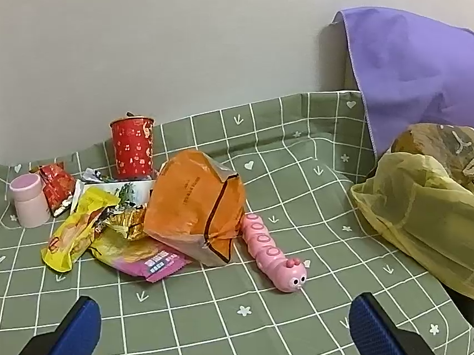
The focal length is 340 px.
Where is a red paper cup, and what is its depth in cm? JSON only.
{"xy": [133, 149], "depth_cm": 46.0}
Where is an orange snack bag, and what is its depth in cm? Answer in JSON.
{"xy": [196, 203], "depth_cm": 39.2}
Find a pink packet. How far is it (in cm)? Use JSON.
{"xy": [155, 266], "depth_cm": 35.5}
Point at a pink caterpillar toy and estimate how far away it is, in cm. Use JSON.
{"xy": [275, 257], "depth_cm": 37.1}
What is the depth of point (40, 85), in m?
0.447
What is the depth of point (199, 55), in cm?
48.8
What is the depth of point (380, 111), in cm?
48.2
